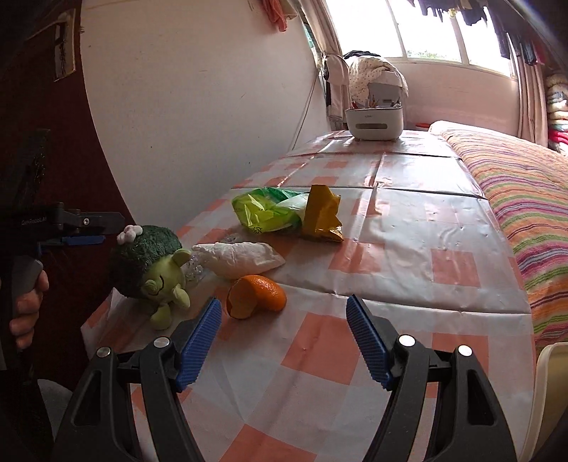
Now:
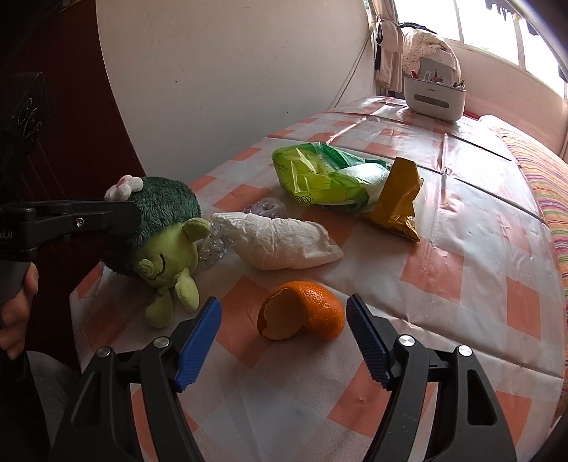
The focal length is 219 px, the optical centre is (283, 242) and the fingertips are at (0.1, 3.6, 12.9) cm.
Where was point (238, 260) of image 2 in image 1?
[214, 276]
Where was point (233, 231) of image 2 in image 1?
[206, 254]
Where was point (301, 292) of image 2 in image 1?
[250, 280]
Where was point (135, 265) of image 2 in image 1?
[142, 285]
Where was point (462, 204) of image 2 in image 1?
[388, 207]
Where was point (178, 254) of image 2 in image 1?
[172, 274]
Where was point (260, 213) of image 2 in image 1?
[224, 242]
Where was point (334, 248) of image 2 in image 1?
[277, 256]
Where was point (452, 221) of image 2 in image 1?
[376, 221]
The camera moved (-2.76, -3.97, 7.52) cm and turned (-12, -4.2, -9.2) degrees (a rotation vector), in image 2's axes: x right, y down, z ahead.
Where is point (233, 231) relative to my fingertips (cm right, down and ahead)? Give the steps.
In image 1: (206, 254)
Lens distortion: small
Corrected for the turn = (206, 254) rotated by (12, 4.2, 9.2) degrees = (225, 197)
Parallax in y = 197 - 231 = -34 px
Pixels from centre = 197 - 242 = -45 px
Depth = (focal length * move down - pixels from centre * move ahead) / parallax = (219 * (-3.97) - (-45) * 7.52) / (-34) = (-869.43 - (-338.4)) / (-34) = -531.03 / (-34) = 15.6 cm
Right of the camera ~ -3.7 cm
Down from the camera ~ -0.7 cm
From the fingertips = (right, down, depth) - fingertips = (-3.7, -0.7, 15.6) - (0.1, 3.6, 12.9) = (-3.8, -4.3, 2.7) cm
Between the fingers? no
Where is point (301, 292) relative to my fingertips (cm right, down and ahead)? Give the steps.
In image 1: (250, 280)
Lens distortion: small
Corrected for the turn = (250, 280) rotated by (12, 4.2, 9.2) degrees = (265, 229)
Parallax in y = 229 - 292 = -63 px
Pixels from centre = 229 - 242 = -13 px
Depth = (focal length * move down - pixels from centre * move ahead) / parallax = (219 * (-3.97) - (-13) * 7.52) / (-63) = (-869.43 - (-97.76)) / (-63) = -771.67 / (-63) = 12.2 cm
Right of the camera = (x - centre x) * depth / focal length = (301 - 283) * 12.2 / 219 = 1.0 cm
Down from the camera = (y - centre y) * depth / focal length = (292 - 242) * 12.2 / 219 = 2.8 cm
From the fingertips = (right, down, depth) - fingertips = (1.0, 2.8, 12.2) - (0.1, 3.6, 12.9) = (0.9, -0.8, -0.7) cm
Between the fingers? yes
